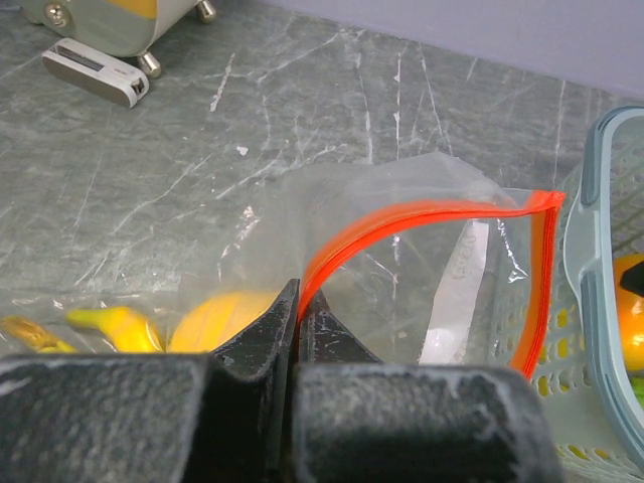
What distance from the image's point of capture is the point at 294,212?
41.2cm

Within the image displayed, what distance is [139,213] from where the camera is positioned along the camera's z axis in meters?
0.379

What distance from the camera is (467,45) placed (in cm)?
58.8

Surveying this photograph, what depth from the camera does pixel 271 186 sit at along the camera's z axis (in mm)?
422

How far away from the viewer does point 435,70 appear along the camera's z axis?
1.846 feet

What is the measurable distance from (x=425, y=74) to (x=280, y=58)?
0.671 ft

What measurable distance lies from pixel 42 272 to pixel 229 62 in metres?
0.322

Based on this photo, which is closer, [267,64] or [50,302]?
[50,302]

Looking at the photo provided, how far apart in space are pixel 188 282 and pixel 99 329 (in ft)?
0.264

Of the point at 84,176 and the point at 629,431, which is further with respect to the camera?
the point at 84,176

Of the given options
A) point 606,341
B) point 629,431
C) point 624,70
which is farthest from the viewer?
point 624,70

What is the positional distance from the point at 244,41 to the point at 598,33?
1.618 feet

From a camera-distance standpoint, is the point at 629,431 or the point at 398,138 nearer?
the point at 629,431

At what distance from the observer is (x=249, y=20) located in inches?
21.09

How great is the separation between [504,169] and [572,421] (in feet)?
1.085

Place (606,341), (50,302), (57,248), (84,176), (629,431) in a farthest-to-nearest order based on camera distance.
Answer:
1. (84,176)
2. (57,248)
3. (50,302)
4. (606,341)
5. (629,431)

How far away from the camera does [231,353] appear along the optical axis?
8.7 cm

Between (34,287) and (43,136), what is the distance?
0.166 m

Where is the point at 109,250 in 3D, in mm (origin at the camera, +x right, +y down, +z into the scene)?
(-193, 5, 358)

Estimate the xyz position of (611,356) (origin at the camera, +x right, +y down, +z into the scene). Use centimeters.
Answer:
(15.8, 6.1, 21.2)

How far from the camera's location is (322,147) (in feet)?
1.506

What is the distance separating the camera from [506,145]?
52.2 cm

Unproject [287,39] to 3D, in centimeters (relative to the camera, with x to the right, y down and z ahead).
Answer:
(-4.6, -27.8, 53.2)
